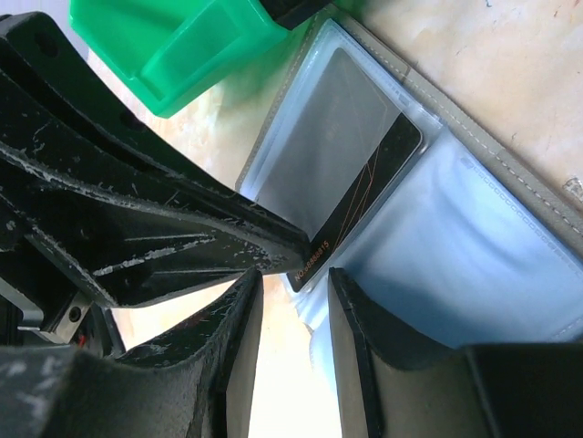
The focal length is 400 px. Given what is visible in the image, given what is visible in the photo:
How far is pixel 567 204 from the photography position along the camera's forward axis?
0.310ft

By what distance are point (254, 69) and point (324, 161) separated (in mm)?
84

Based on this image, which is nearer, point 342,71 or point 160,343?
point 160,343

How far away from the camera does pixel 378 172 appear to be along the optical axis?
0.14 m

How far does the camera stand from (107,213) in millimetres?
143

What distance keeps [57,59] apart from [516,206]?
14.5 cm

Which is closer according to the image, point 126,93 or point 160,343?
point 160,343

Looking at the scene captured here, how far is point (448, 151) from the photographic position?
12.0 cm

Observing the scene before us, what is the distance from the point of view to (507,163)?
0.351 ft

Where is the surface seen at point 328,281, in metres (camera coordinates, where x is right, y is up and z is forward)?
(0.014, -0.023, 0.144)

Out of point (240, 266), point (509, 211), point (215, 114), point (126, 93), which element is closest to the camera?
point (509, 211)

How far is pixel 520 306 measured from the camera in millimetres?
101

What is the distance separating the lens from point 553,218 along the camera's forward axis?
9.7 centimetres

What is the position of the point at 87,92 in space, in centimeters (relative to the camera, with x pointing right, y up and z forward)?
(-6.8, 4.2, 13.4)

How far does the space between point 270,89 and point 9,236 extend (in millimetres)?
131

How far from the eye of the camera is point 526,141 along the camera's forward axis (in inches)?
4.07

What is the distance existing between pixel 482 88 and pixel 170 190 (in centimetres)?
10.5

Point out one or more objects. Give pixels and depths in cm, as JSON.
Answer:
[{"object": "green bin", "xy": [186, 46], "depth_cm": 18.4}, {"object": "dark silvery credit card", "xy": [332, 137], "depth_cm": 16.1}]
